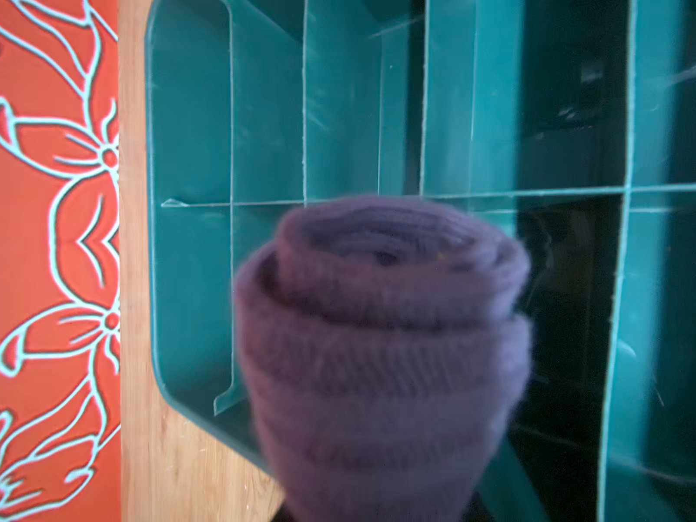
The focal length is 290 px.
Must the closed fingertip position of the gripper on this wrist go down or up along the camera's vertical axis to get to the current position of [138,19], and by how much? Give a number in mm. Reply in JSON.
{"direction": "up", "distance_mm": 333}

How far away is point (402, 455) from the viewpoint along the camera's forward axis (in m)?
0.06

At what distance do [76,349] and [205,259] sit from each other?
41.1cm

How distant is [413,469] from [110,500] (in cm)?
69.1

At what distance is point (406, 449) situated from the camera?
0.200 feet

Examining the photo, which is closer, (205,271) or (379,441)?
(379,441)

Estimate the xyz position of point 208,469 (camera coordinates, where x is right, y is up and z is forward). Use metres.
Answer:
(-0.151, -0.215, 0.349)

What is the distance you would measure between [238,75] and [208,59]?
44 millimetres

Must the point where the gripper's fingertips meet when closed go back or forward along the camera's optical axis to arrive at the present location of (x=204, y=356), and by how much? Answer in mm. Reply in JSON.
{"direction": "forward", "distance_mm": 120}

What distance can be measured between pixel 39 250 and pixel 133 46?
10.99 inches

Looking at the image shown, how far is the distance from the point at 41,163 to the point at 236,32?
0.42 m

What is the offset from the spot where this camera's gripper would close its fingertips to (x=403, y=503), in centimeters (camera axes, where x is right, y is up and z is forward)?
(0.2, 0.2, -3.5)

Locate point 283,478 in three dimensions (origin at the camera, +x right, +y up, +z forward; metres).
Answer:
(-0.014, -0.045, 0.069)

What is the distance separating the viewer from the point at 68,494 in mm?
489

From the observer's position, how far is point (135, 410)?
18.19 inches

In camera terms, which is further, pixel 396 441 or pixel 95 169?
pixel 95 169

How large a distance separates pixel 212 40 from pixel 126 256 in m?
0.37

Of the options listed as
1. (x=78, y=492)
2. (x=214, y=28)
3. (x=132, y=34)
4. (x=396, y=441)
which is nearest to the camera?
(x=396, y=441)

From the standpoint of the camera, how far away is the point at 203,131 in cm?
20.2

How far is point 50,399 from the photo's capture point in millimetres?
461

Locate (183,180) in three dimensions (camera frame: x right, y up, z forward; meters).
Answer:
(-0.104, 0.049, 0.199)

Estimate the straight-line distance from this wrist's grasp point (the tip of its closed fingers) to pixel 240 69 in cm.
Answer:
18.2

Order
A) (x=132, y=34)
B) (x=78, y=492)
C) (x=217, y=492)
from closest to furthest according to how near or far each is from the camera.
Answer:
(x=217, y=492)
(x=132, y=34)
(x=78, y=492)

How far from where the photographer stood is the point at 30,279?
430 mm

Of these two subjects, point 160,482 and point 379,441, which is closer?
point 379,441

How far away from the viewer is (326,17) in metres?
0.15

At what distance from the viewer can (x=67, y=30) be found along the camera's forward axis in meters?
0.42
